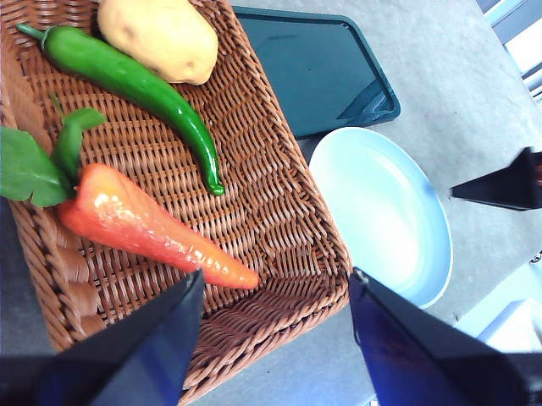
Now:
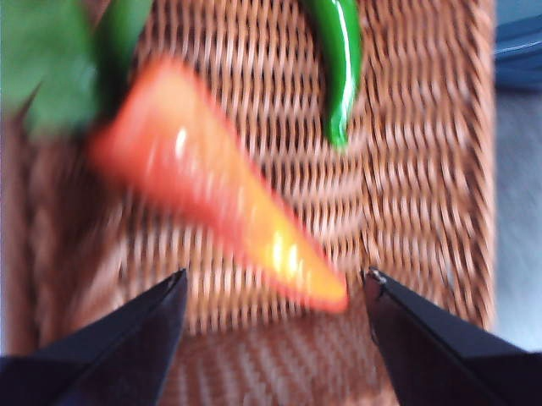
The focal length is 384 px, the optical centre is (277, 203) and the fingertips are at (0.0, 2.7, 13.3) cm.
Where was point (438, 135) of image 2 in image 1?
[274, 167]
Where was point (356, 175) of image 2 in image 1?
[239, 209]
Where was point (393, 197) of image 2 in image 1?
[267, 213]
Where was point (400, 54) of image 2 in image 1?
[236, 131]
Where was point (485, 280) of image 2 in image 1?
[336, 237]
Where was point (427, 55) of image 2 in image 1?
[250, 126]
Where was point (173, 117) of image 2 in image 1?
[115, 193]
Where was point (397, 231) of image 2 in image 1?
[278, 233]
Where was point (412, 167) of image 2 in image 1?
[269, 191]
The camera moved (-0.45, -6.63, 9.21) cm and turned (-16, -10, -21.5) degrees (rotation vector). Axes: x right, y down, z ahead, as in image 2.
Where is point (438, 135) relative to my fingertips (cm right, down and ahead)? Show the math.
Match in image 1: (274, 167)
Lens distortion: small
Without the rotation = (274, 167) rotated by (16, 10, 21.5) degrees = (378, 68)
Disparity in y = 68 − 135 = -67 px
Pixels from centre = 68 − 203 = -135 px
Depth = (focal length × move down − pixels from centre × move ahead) ÷ disparity = (384 × (-6.63) − (-135) × 9.21) ÷ (-67) = (-2545.92 − (-1243.35)) ÷ (-67) = -1302.57 ÷ (-67) = 19.4 cm
Right of the camera = (x − centre x) × depth ÷ focal length = (438 − 277) × 19.4 ÷ 384 = 8.1 cm
Down from the camera = (y − centre y) × depth ÷ focal length = (135 − 203) × 19.4 ÷ 384 = -3.4 cm
Offset = (right, down, depth) − fingertips = (8.1, -3.4, 19.4) − (0.0, 2.7, 13.3) = (8.1, -6.1, 6.1) cm
Would closing now pinch that exact spot? no
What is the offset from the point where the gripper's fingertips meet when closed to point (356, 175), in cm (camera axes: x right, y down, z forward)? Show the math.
Match in image 1: (239, 209)
Lens distortion: small
Without the rotation = (239, 209) rotated by (16, 10, 21.5) degrees = (326, 99)
Disparity in y = 99 − 175 = -76 px
Pixels from centre = 99 − 203 = -104 px
Depth = (focal length × move down − pixels from centre × move ahead) ÷ disparity = (384 × (-6.63) − (-104) × 9.21) ÷ (-76) = (-2545.92 − (-957.84)) ÷ (-76) = -1588.08 ÷ (-76) = 20.9 cm
Right of the camera = (x − centre x) × depth ÷ focal length = (356 − 277) × 20.9 ÷ 384 = 4.3 cm
Down from the camera = (y − centre y) × depth ÷ focal length = (175 − 203) × 20.9 ÷ 384 = -1.5 cm
Offset = (right, down, depth) − fingertips = (4.3, -1.5, 20.9) − (0.0, 2.7, 13.3) = (4.3, -4.2, 7.6) cm
Would closing now pinch that exact spot? no
